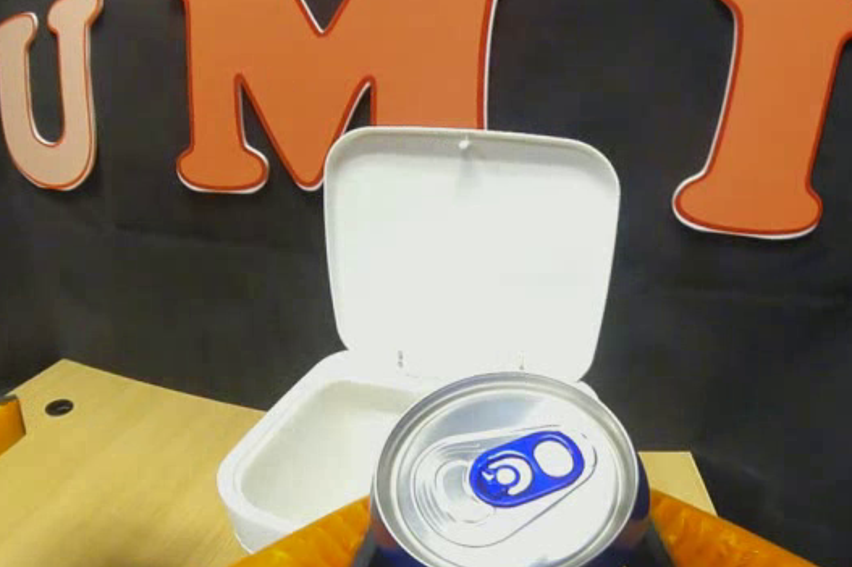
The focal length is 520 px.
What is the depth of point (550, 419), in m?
0.12
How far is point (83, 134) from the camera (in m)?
0.46
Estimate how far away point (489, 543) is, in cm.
9.9
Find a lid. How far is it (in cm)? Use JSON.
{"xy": [468, 209], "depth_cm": 32.9}
